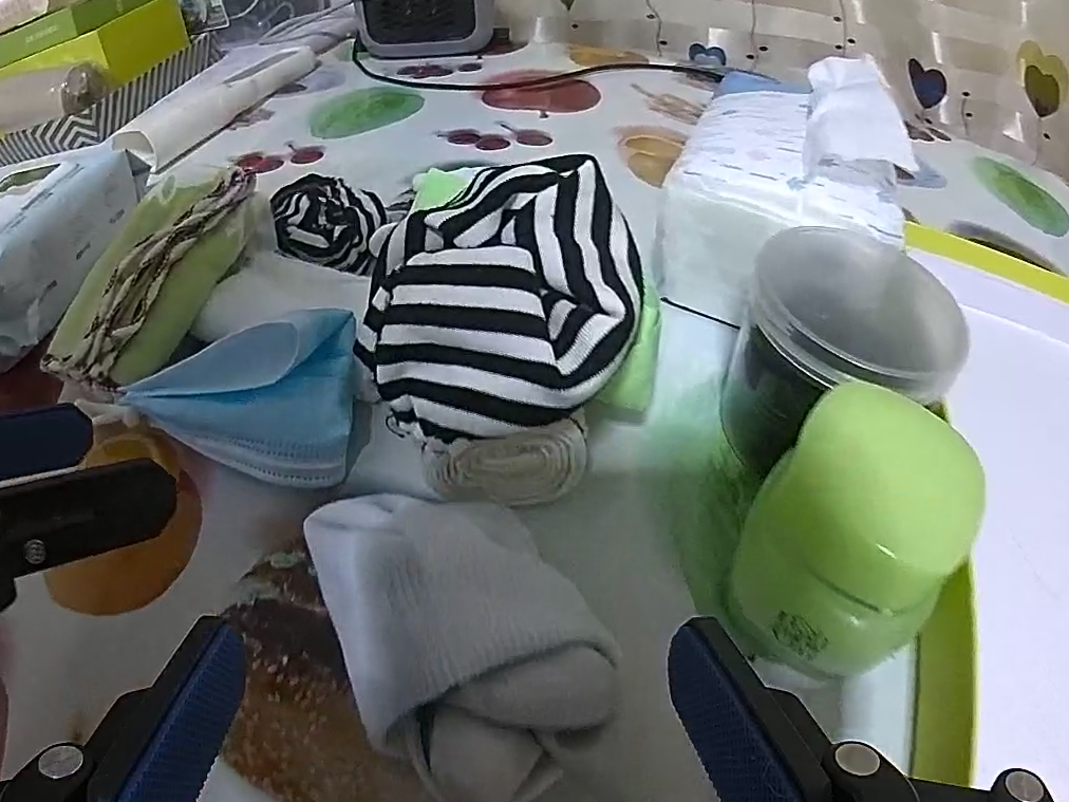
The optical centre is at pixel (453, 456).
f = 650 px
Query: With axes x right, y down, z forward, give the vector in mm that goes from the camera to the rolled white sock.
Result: (4, 37, 121)
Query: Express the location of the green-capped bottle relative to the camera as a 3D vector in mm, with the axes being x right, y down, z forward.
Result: (79, 17, 112)
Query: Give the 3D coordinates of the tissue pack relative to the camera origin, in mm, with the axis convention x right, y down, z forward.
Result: (112, -96, 183)
